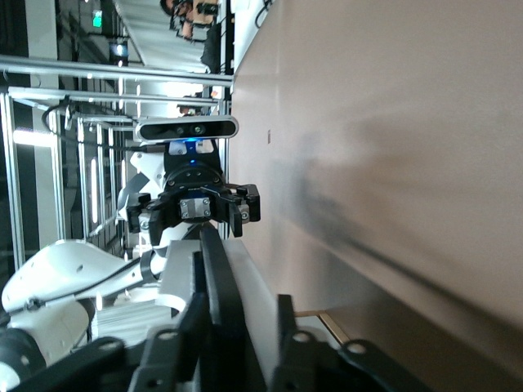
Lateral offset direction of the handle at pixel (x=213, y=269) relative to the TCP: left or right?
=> left
